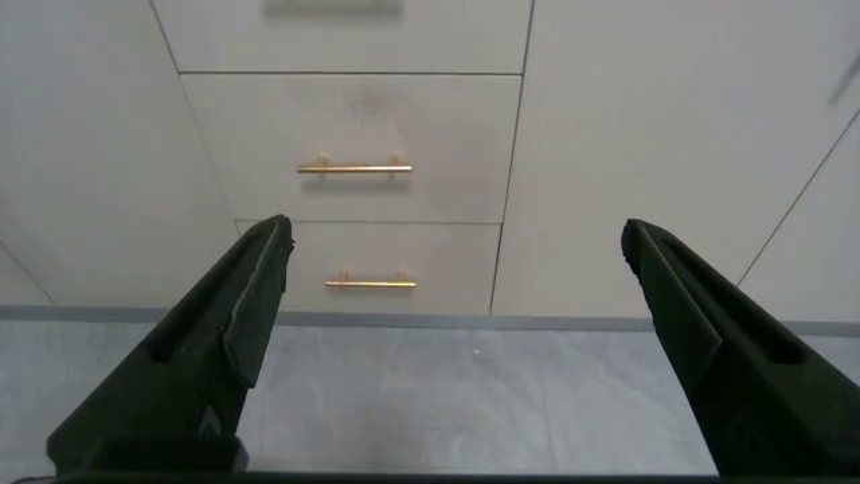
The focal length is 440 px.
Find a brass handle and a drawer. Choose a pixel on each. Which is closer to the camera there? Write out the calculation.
Brass handle: at (380, 284), depth ≈ 76.5 cm
Drawer: at (276, 120), depth ≈ 55.5 cm
Comparison: 55.5 < 76.5
Closer to the camera: drawer
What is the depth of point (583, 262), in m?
0.727
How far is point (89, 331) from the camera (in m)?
0.841
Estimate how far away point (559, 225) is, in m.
0.669
